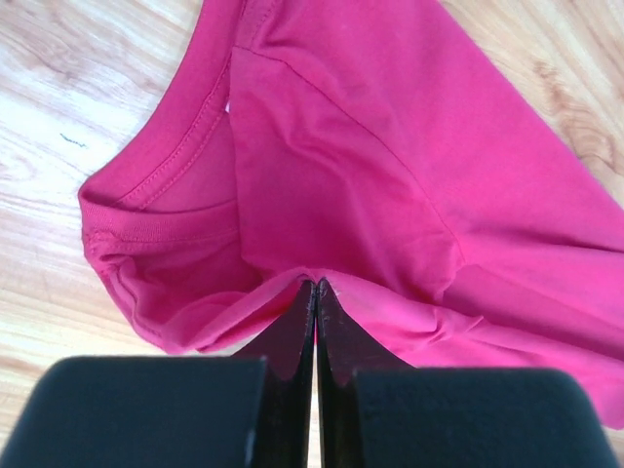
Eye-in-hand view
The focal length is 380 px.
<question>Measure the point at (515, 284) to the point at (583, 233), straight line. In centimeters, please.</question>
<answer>Measured point to point, the point at (515, 284) and the point at (583, 233) are 7.0 cm apart.</answer>
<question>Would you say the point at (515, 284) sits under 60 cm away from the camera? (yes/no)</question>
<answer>yes</answer>
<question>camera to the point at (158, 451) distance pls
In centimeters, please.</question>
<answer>The z-distance from the camera to the point at (158, 451) is 2.9 cm.</answer>
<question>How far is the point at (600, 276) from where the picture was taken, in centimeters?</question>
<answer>The estimated depth of the point at (600, 276) from the camera is 33.8 cm.</answer>
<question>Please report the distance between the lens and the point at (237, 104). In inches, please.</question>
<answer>In this image, the depth of the point at (237, 104) is roughly 7.7 in.</answer>
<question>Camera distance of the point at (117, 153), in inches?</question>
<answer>The point at (117, 153) appears at a camera distance of 7.7 in.</answer>
